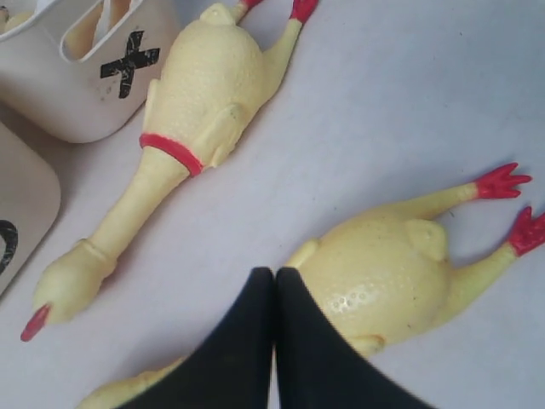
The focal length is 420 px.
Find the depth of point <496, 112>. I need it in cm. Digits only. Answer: 35.4
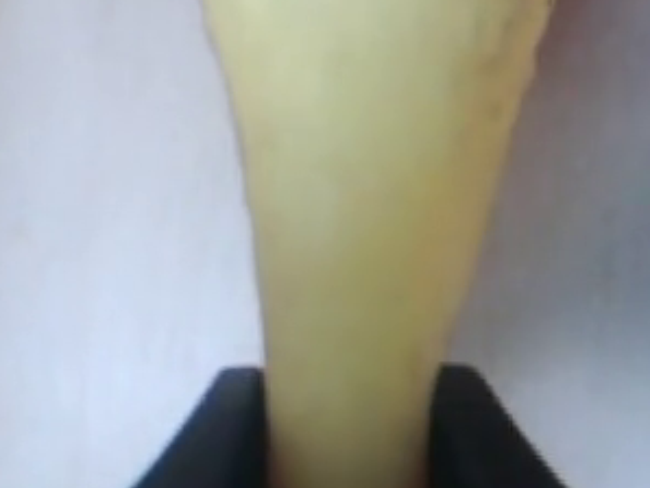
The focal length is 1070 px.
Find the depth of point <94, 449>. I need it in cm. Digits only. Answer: 16.9
